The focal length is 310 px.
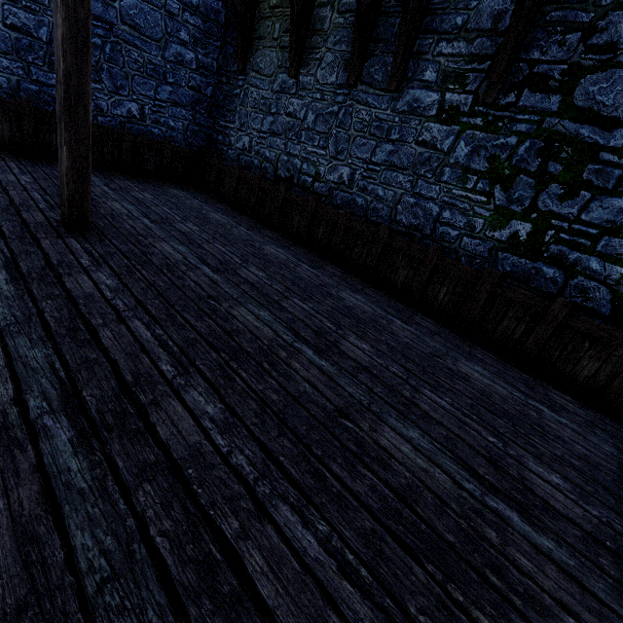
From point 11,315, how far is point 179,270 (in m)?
1.80

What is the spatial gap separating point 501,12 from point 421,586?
6.73m

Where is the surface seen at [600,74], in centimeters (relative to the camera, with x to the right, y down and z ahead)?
(362, -297, 391)

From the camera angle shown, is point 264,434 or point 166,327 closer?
point 264,434

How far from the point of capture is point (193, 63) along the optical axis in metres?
8.07

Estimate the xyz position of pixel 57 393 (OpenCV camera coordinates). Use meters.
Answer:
(-1.54, 0.50, 1.90)

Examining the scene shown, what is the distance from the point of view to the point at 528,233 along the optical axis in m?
4.60

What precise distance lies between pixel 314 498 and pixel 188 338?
170cm

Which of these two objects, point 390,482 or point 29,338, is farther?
point 29,338

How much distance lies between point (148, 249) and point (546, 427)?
5188 millimetres

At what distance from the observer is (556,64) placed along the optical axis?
416 cm

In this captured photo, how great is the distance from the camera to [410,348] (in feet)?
12.9

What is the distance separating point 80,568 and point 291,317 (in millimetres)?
2739

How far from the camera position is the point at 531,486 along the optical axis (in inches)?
95.0

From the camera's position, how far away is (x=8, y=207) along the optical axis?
13.4ft

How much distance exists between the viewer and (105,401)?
1948mm

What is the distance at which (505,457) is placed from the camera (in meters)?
2.63

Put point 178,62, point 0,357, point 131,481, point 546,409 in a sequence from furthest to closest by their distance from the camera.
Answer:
point 178,62
point 546,409
point 0,357
point 131,481

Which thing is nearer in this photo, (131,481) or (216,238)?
(131,481)

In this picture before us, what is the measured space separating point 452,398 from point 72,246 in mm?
4581

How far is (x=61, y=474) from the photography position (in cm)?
152

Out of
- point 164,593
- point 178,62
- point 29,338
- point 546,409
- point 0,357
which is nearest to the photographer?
point 164,593

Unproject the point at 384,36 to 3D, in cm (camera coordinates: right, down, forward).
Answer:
(132, -494, 560)
